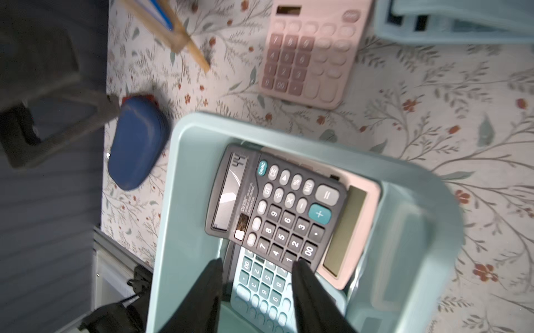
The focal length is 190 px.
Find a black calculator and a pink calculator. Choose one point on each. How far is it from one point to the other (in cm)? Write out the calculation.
Black calculator: pixel (275, 207), depth ~ 22.0 cm
Pink calculator: pixel (316, 29), depth ~ 23.2 cm
Offset across the image ~ 21.0 cm
Depth offset = 23.2 - 22.0 = 1.2 cm
Straight-line distance = sqrt(offset across the image**2 + depth offset**2) = sqrt(21.0**2 + 1.2**2) = 21.0 cm
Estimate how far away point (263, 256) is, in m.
0.234
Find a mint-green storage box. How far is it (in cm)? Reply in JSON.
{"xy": [414, 243], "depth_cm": 12.2}
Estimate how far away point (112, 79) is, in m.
0.458
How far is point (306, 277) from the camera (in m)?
0.081
